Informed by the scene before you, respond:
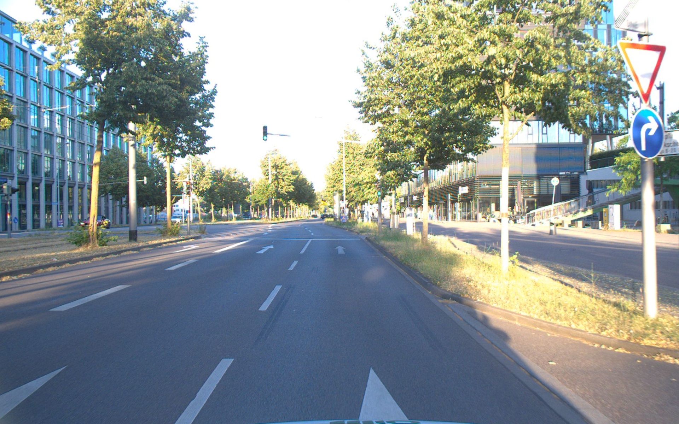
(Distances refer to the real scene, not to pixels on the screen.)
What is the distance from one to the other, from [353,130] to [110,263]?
5160 centimetres

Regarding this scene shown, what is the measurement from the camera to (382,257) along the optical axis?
18.6m

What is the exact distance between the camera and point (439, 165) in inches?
879

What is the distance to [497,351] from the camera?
21.0 feet

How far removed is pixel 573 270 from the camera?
47.6 feet

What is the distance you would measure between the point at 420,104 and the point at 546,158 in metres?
48.2

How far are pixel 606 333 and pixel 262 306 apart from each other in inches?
202

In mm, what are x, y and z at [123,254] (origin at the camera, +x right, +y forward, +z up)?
(-7420, 19093, -1482)

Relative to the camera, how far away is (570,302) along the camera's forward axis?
8110 mm

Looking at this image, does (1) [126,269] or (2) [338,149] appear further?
(2) [338,149]

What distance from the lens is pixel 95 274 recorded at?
44.7ft

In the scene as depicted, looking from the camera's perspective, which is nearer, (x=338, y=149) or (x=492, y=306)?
(x=492, y=306)

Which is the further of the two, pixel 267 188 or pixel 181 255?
pixel 267 188

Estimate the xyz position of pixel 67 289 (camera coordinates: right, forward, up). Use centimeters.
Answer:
(-526, 1080, -147)

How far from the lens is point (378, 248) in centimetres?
2301

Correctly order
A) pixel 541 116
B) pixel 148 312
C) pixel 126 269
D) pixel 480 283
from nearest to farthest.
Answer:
pixel 148 312
pixel 480 283
pixel 541 116
pixel 126 269

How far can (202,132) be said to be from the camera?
95.0 ft

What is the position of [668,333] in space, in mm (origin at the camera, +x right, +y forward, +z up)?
(3631, 6409, -1338)

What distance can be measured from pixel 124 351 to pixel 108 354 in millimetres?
213

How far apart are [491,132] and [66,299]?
15022 mm

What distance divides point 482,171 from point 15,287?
5773 centimetres

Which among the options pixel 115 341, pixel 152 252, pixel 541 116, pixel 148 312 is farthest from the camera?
pixel 152 252

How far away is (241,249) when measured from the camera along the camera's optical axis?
2234cm
